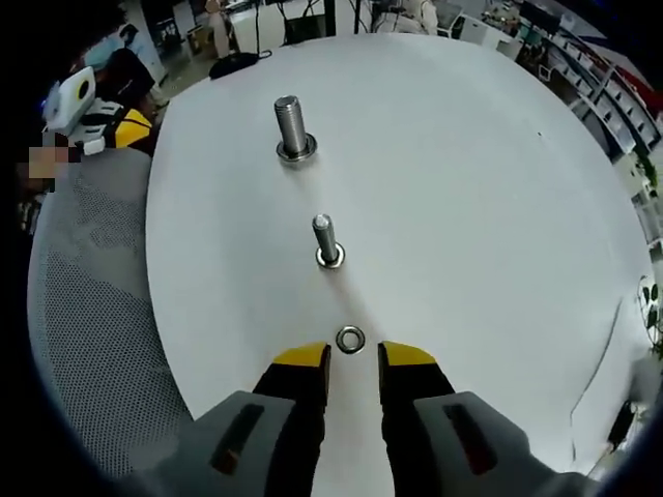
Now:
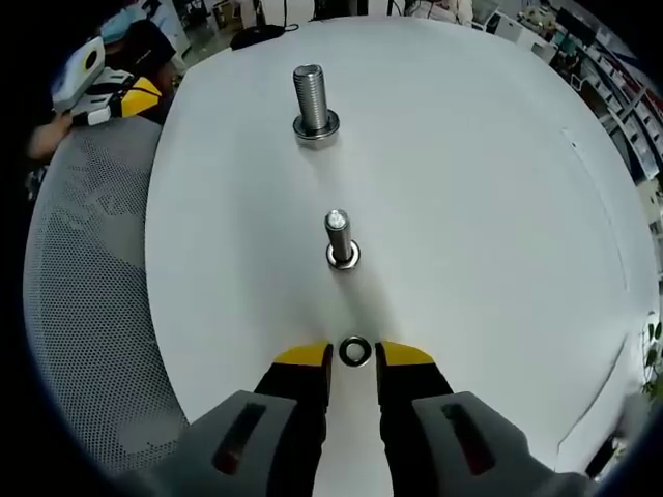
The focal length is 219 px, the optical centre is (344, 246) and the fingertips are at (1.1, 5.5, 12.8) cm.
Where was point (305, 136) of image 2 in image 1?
[287, 158]
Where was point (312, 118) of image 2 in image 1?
[292, 143]
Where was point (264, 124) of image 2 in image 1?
[247, 147]
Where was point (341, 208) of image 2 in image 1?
[325, 213]
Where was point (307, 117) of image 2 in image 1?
[288, 142]
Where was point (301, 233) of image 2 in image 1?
[291, 241]
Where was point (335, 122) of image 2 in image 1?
[313, 145]
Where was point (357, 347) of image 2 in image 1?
[352, 336]
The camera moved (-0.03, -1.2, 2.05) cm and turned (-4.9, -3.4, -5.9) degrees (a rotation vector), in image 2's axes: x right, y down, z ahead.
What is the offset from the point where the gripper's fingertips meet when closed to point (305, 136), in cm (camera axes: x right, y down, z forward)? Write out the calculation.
Same point in image 1: (287, 158)
Lens distortion: small
Corrected for the turn = (287, 158) rotated by (4.9, 3.4, 5.9) degrees = (309, 132)
Parallax in x = 309 − 305 = 4 px, too small to triangulate
Estimated depth ≈ 14.9 cm
Right of the camera ≈ -3.0 cm
Down from the camera ≈ -8.4 cm
Offset = (right, down, depth) − fingertips = (-3.0, -8.4, 14.9) − (1.1, 5.5, 12.8) = (-4.1, -13.9, 2.1) cm
Would closing now pinch that exact spot? no
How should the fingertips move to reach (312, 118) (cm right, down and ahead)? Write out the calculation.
Same point in image 1: (292, 143)
Lens distortion: too large to triangulate
Estimated depth ≈ 13.8 cm
Right of the camera ≈ -2.3 cm
Down from the camera ≈ -9.3 cm
Offset = (right, down, depth) − fingertips = (-2.3, -9.3, 13.8) − (1.1, 5.5, 12.8) = (-3.4, -14.8, 1.0) cm
Would closing now pinch that exact spot? no
